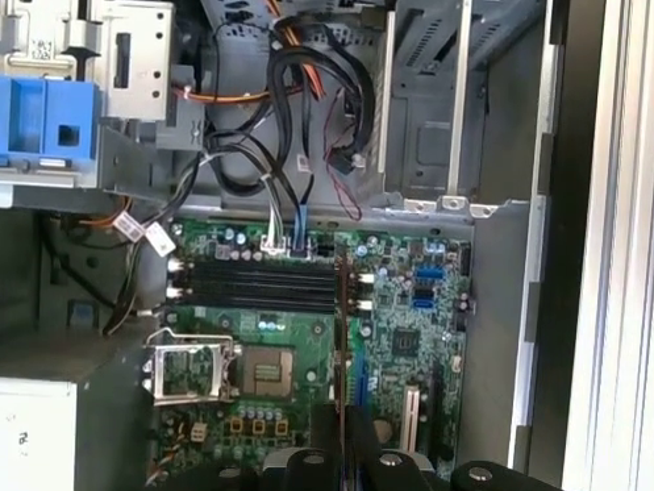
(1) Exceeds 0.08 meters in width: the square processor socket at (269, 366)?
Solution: No.
